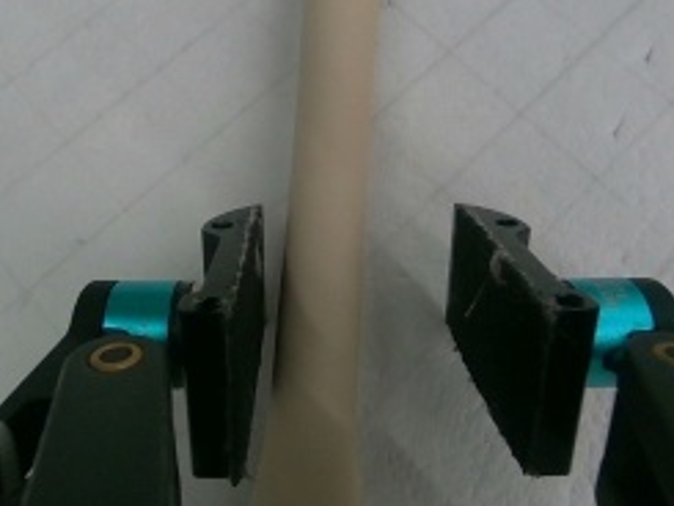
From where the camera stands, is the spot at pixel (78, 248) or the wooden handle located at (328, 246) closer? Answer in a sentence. Between the spot at pixel (78, 248) and the wooden handle located at (328, 246), the lens is nearest to the wooden handle located at (328, 246).
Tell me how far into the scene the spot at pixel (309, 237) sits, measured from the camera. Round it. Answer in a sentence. Along the camera's viewing axis, the spot at pixel (309, 237) is 9cm out.
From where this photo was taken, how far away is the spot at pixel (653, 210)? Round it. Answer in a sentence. The spot at pixel (653, 210) is at a depth of 12cm.
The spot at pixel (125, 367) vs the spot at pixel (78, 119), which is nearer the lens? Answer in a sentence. Of the two, the spot at pixel (125, 367) and the spot at pixel (78, 119), the one nearest the camera is the spot at pixel (125, 367).
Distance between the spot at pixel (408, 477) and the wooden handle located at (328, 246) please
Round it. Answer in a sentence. A straight line from the spot at pixel (408, 477) to the wooden handle located at (328, 246) would be 4cm long.
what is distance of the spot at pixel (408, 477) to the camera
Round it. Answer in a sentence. Relative to the camera, the spot at pixel (408, 477) sits at a depth of 10cm.
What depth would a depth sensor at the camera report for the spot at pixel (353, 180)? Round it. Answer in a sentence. From the lens, the spot at pixel (353, 180) is about 10cm away.
